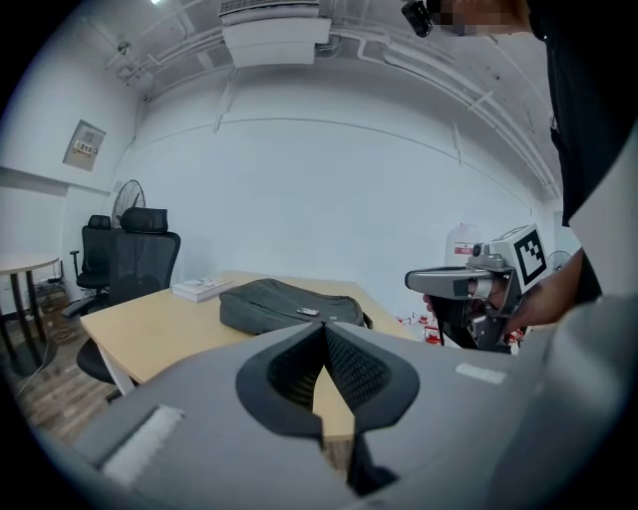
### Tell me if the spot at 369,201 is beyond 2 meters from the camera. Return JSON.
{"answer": false}

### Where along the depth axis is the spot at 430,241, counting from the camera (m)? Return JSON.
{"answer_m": 1.160}

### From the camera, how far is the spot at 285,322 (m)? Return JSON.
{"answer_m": 0.350}

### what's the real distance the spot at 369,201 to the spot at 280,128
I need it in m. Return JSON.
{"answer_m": 0.955}

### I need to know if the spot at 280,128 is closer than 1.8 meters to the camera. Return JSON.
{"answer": true}

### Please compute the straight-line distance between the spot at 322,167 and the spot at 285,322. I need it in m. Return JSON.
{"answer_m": 1.092}

